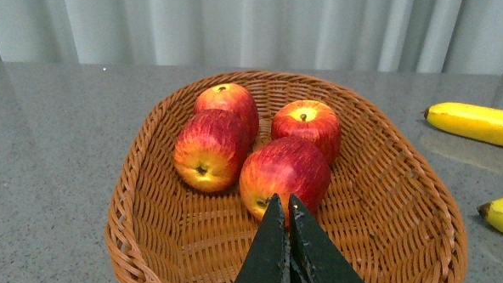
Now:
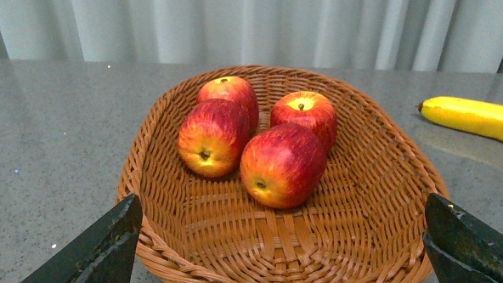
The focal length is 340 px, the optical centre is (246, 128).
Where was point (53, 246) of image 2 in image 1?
[42, 269]
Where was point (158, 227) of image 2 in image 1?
[151, 254]
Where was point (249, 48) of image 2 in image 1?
[249, 49]
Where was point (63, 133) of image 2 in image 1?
[55, 142]
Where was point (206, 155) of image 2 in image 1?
[204, 169]
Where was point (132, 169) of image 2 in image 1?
[124, 189]
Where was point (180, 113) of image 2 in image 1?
[177, 122]
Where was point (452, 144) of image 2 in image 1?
[459, 153]
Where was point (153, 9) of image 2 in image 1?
[149, 10]
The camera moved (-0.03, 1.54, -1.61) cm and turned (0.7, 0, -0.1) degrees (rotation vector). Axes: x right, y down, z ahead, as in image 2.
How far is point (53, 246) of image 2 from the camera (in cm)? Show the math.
Same point in image 1: (42, 269)
Lens distortion: small
Without the rotation = (42, 269) rotated by (-0.7, 0, 0.1) degrees = (41, 274)
Shift in y = 274 − 246 = 28 px
Pixels from centre = 274 − 128 = 146 px
Depth = (focal length × move down − pixels from centre × move ahead) / shift = (340 × 1.54 − 146 × (-1.61)) / 28 = (523.6 − (-235.06)) / 28 = 758.66 / 28 = 27.1 cm
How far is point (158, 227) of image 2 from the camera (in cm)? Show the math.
Same point in image 1: (151, 254)
Lens distortion: small
Without the rotation = (151, 254) rotated by (-0.7, 0, 0.1) degrees = (150, 259)
Shift in y = 259 − 227 = 32 px
Pixels from centre = 259 − 128 = 131 px
Depth = (focal length × move down − pixels from centre × move ahead) / shift = (340 × 1.54 − 131 × (-1.61)) / 32 = (523.6 − (-210.91)) / 32 = 734.51 / 32 = 23.0 cm
